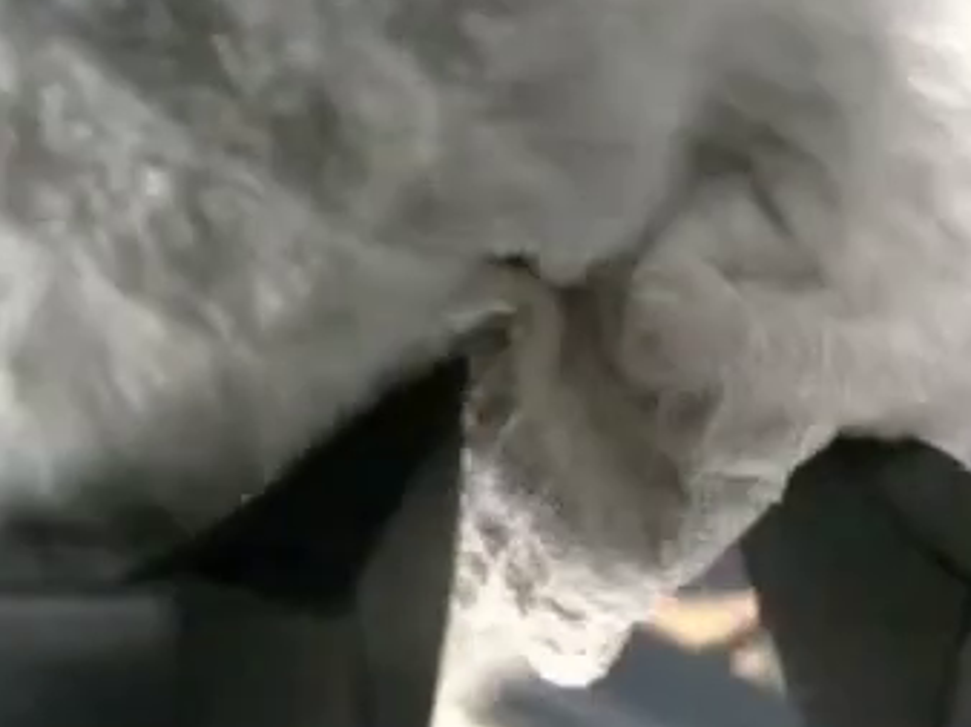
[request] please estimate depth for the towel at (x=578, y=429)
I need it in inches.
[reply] 3.7
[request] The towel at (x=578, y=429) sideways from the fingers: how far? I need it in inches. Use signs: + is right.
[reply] -0.1
